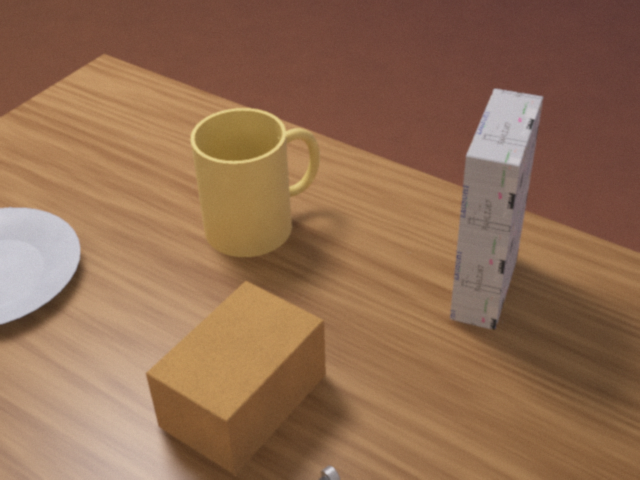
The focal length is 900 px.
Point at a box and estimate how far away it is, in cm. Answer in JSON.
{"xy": [238, 375], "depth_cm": 63.2}
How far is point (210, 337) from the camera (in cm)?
65.9
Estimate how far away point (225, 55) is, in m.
2.51
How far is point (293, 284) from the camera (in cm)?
79.0
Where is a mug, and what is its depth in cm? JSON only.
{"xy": [247, 187], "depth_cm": 76.5}
